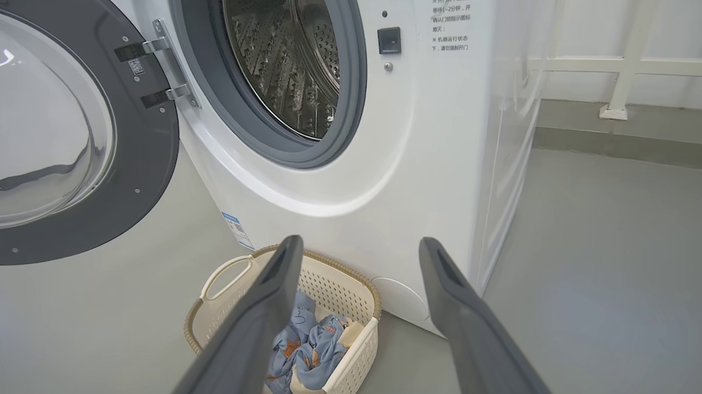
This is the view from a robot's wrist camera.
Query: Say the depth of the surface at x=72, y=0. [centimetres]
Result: Approximately 36.9 centimetres.
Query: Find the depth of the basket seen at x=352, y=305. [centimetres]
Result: Approximately 50.7 centimetres.
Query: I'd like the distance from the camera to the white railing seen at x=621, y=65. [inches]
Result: Approximately 29.7 inches.
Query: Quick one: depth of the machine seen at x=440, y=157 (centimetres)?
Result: Approximately 28.6 centimetres.
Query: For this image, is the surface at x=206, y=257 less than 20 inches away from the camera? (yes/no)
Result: No.
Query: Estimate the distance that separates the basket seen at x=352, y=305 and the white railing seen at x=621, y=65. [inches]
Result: Approximately 36.5 inches.
